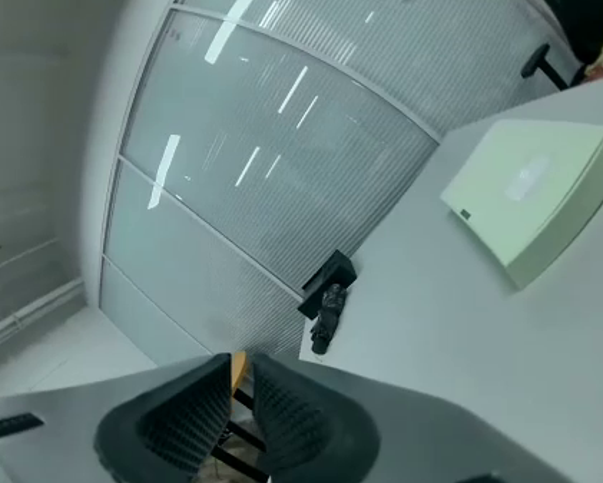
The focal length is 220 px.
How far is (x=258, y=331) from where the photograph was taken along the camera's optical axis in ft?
4.611

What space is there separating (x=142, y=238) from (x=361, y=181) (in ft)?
4.853

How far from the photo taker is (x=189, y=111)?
3.091ft

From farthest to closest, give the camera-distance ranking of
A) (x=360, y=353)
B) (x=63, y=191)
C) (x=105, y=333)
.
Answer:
(x=105, y=333) > (x=63, y=191) > (x=360, y=353)

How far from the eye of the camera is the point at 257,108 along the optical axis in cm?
90.7

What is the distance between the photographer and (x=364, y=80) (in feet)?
2.629

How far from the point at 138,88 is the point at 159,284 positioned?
4.656 ft

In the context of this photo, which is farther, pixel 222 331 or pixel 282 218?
pixel 222 331

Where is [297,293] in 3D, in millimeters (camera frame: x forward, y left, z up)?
(1234, 19, -296)

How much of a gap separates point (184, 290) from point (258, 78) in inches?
56.12

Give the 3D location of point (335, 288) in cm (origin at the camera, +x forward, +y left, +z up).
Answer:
(71.8, -11.6, -15.5)

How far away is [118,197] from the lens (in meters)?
1.206

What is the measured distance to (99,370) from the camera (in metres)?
1.423

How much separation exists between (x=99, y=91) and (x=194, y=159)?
3.348 feet

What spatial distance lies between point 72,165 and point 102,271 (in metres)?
1.072

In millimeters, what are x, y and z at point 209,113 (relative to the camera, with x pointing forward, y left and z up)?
(938, 439, 663)

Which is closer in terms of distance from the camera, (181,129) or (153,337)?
(181,129)

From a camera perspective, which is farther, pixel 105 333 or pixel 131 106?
pixel 105 333

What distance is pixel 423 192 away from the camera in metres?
0.726

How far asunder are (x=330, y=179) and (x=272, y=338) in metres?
1.083

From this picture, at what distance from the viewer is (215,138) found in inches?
38.65

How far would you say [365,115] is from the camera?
861mm

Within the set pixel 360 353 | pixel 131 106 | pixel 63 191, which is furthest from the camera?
pixel 63 191
